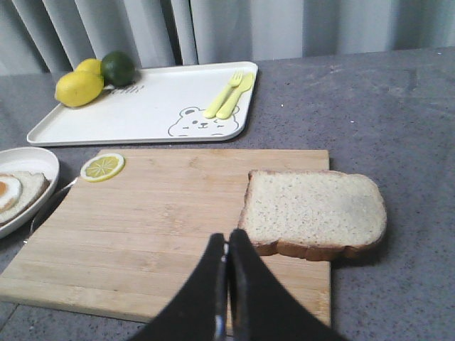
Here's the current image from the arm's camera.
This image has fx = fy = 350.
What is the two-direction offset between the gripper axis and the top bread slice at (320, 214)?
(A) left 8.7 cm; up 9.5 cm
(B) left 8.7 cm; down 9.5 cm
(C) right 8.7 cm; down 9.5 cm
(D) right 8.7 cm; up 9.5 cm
C

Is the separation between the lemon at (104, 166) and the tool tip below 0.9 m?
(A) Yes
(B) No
A

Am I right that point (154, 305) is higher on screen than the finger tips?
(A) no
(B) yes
A

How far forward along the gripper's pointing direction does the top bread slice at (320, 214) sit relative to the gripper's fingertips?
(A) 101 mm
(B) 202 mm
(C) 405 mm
B

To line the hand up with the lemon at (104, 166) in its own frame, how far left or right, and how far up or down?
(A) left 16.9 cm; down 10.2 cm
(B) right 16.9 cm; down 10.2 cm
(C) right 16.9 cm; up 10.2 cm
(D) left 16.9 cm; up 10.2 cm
A

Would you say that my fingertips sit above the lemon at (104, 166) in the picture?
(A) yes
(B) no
B

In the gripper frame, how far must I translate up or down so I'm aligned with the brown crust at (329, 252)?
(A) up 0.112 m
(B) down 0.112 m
B

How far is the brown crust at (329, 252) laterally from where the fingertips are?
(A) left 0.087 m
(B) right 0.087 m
B

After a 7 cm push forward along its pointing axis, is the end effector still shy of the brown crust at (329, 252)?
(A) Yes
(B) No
A

